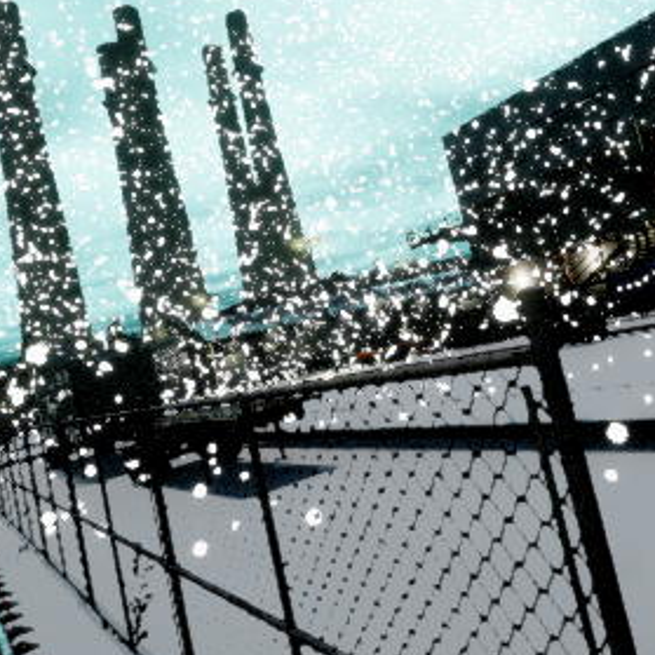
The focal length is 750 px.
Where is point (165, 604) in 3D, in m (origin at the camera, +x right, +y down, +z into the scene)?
(-1.60, 2.84, 8.74)

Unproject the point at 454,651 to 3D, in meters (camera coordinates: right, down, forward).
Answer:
(0.95, 2.23, 5.53)

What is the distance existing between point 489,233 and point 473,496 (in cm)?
4254

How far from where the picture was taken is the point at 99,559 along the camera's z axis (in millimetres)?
12169

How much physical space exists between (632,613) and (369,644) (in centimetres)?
202

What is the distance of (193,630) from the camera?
7.61 metres

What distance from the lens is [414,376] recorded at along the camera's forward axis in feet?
7.12

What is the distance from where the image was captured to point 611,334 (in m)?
28.8

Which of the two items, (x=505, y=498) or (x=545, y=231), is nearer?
(x=505, y=498)

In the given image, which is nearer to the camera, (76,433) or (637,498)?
(637,498)

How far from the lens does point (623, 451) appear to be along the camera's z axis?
10966 millimetres

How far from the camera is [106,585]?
10320mm

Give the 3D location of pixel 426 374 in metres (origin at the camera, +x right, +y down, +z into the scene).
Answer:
(0.29, 0.12, 2.10)

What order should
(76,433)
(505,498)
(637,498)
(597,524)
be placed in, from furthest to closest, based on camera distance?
(76,433) > (505,498) > (637,498) > (597,524)

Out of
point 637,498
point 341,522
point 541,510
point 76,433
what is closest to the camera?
point 637,498

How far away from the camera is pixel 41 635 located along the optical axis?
848cm

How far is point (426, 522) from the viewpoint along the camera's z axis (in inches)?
404

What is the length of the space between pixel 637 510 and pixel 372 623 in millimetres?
3500

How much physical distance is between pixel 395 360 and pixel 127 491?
100 feet

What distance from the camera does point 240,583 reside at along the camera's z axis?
882 cm

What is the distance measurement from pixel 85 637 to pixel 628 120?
38.7 m

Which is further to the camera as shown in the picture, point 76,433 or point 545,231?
point 545,231

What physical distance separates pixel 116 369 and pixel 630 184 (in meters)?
28.6
